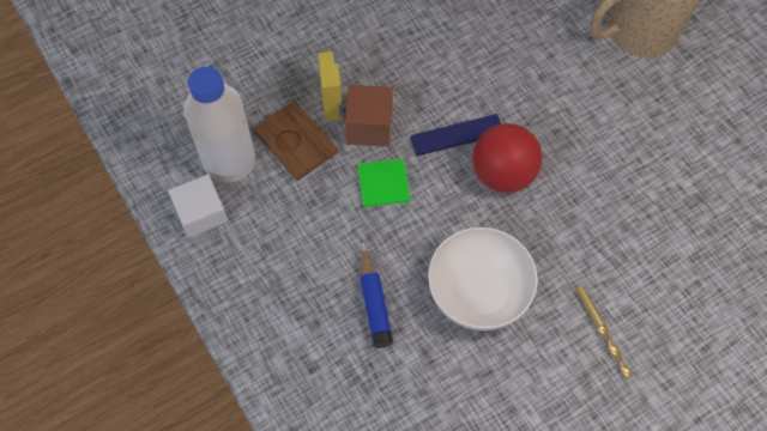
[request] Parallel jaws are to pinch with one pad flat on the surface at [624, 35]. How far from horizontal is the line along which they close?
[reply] roughly 4°
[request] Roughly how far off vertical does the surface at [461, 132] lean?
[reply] roughly 90°
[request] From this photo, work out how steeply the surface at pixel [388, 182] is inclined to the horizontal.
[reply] roughly 0°
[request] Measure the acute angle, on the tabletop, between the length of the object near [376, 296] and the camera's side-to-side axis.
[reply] roughly 79°
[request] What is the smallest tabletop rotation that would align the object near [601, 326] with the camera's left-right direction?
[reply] roughly 66°
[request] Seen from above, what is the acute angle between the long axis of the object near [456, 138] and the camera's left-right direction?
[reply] roughly 16°
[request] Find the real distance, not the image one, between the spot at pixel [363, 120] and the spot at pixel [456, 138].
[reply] roughly 4 inches
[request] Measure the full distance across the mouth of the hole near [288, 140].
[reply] roughly 1 inch
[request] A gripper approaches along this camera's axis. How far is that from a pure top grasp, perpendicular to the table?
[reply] roughly 26°
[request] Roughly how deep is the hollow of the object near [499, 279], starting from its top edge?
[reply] roughly 1 inch
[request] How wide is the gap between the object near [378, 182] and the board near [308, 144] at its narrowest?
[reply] roughly 1 inch
